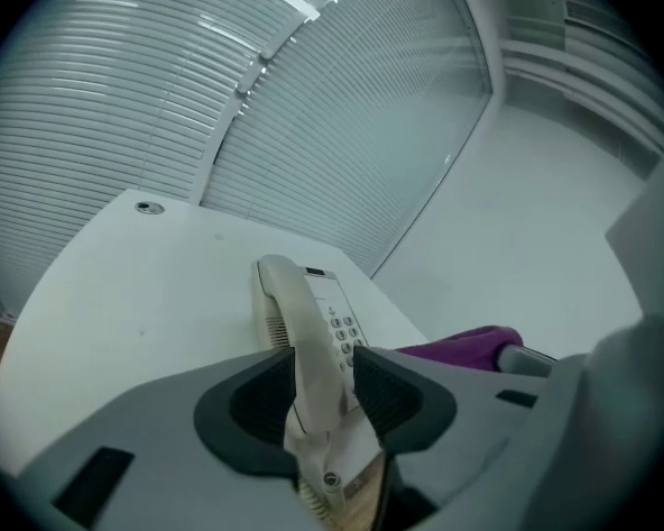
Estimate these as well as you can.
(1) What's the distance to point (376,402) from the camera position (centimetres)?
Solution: 8.4
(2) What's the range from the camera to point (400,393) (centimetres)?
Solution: 6.5
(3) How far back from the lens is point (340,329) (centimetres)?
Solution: 23.6
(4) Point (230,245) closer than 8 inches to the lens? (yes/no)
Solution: No.
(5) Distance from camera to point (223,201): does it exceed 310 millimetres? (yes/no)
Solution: Yes.
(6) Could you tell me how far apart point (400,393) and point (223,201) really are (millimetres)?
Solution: 588
